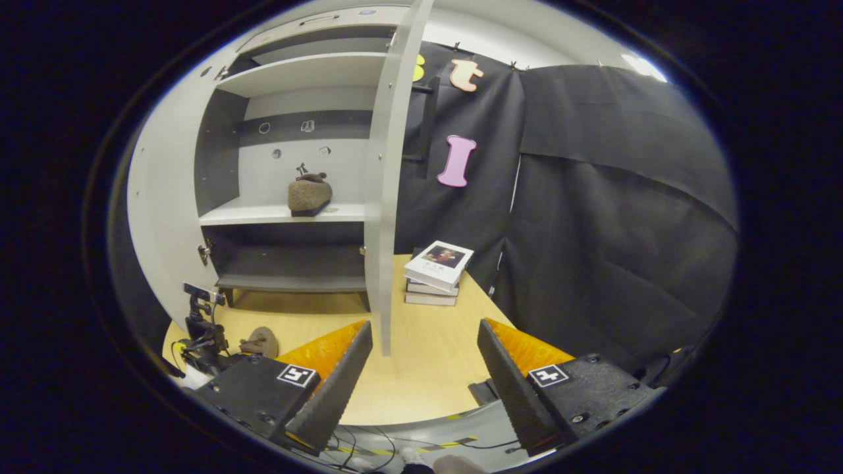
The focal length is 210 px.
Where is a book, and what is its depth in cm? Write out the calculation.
Pixel: (435, 267)
Opposite edges: (417, 255), (462, 272)
Span in the image = sqrt((462 - 417)**2 + (272 - 255)**2) = 48 px
Real span ~ 17.8 cm
Depth = focal length * real span / span in the image = 210 * 17.8 / 48 = 77.9 cm
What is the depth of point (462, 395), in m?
0.328
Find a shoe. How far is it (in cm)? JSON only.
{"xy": [308, 191], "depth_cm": 37.5}
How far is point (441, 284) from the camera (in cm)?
66.3
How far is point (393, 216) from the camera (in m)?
0.213
